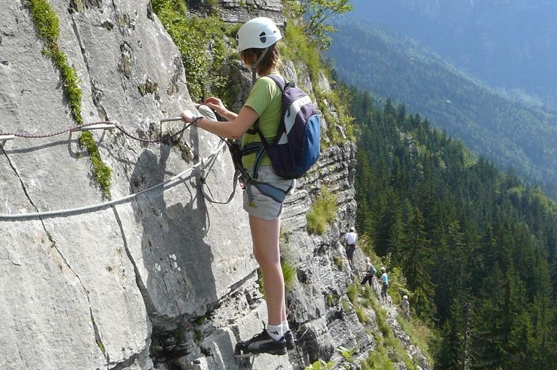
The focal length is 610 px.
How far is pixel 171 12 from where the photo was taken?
991 cm

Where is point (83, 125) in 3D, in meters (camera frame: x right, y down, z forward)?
(-1.68, -0.51, 5.25)

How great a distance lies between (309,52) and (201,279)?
1109cm

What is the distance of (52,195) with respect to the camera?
4802mm

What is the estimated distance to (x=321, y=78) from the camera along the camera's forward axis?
55.9 feet

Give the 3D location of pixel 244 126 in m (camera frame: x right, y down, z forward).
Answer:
(-0.31, -0.54, 5.62)

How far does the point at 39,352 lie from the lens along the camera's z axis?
14.2 feet

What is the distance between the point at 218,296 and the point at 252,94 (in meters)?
2.22

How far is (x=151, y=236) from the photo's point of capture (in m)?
5.68

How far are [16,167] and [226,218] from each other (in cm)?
267

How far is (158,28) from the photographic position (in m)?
6.84

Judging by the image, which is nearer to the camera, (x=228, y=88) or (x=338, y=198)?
(x=228, y=88)

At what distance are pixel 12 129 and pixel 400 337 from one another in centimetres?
1955

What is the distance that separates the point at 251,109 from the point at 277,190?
876mm

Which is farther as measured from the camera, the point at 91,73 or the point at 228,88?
the point at 228,88

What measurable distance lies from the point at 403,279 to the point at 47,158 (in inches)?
2067

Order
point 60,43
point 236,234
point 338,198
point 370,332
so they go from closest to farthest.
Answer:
point 60,43
point 236,234
point 370,332
point 338,198

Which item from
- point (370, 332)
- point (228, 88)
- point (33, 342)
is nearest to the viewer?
point (33, 342)

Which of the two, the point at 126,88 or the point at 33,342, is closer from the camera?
the point at 33,342

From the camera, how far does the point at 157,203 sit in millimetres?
5871

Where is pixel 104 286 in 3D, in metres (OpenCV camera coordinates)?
(-1.44, 0.84, 5.02)

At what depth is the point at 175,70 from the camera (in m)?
6.91

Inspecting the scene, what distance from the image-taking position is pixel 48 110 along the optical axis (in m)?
4.99
